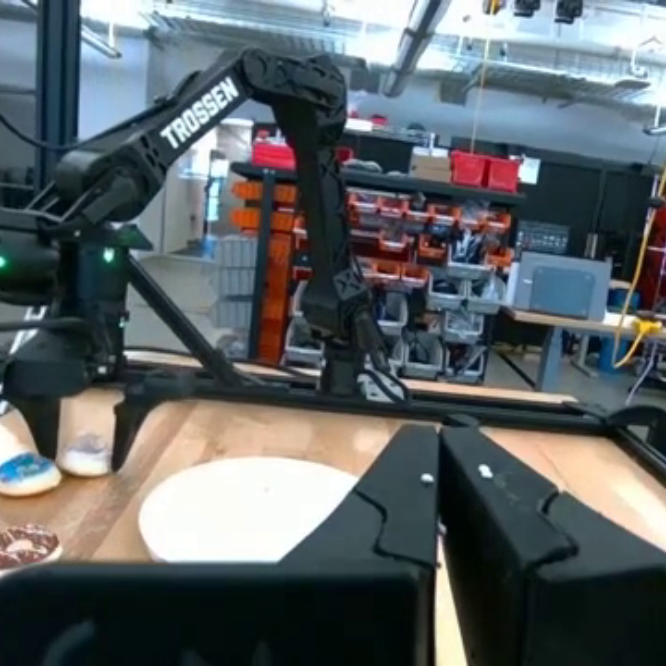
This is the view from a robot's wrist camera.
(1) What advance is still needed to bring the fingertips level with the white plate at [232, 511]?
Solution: 31.5 centimetres.
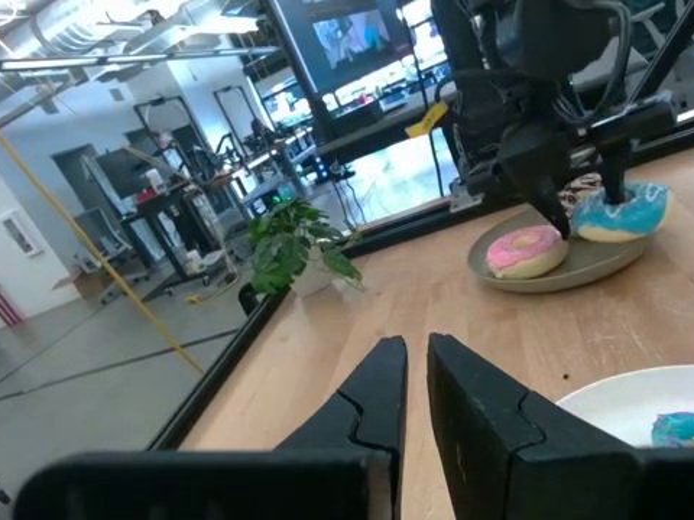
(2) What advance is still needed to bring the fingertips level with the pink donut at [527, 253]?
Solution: 34.5 centimetres.
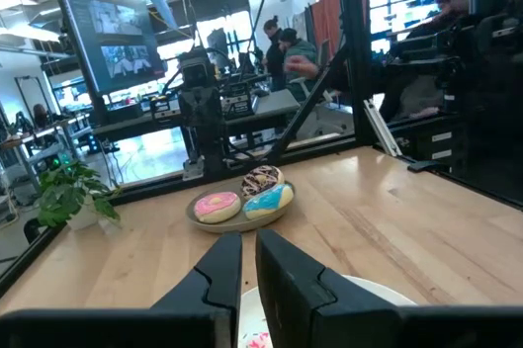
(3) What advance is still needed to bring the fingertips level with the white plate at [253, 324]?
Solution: 15.5 centimetres.
